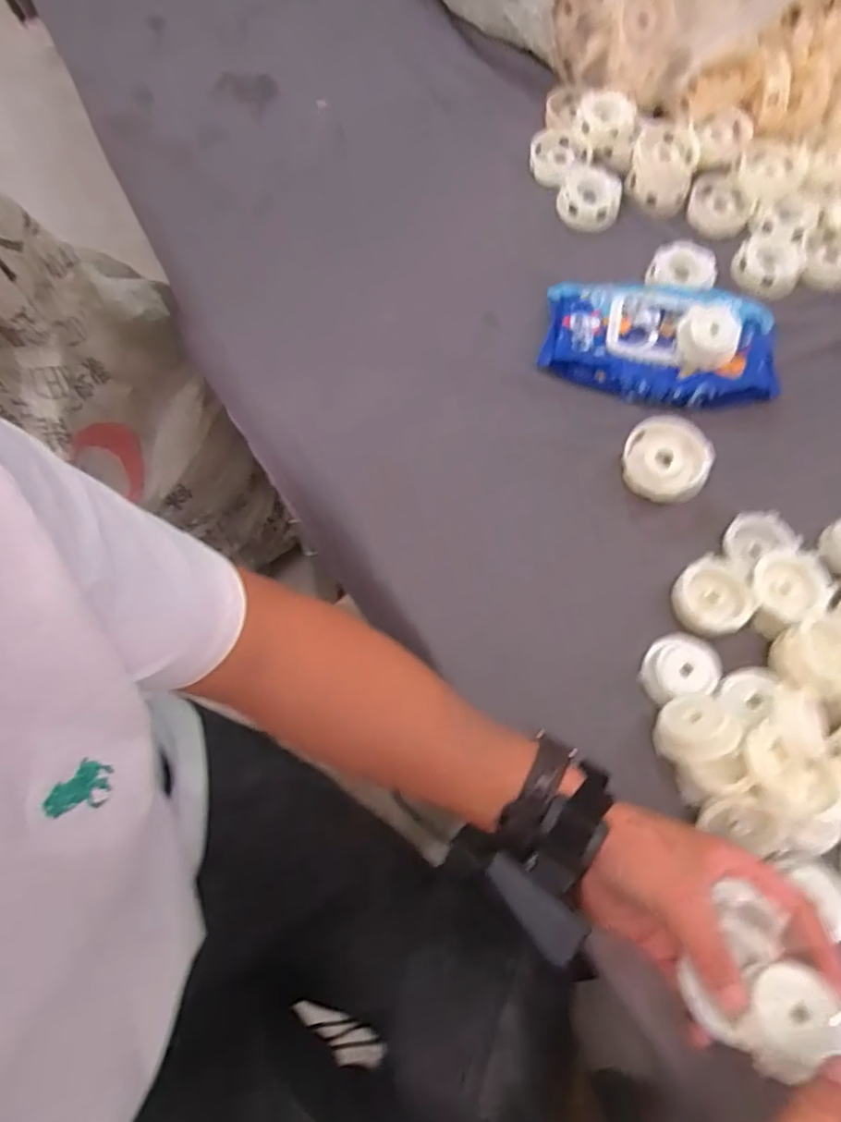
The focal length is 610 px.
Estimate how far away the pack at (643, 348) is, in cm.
55.3
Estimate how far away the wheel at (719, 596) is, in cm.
47.0
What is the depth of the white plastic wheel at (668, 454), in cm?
51.5
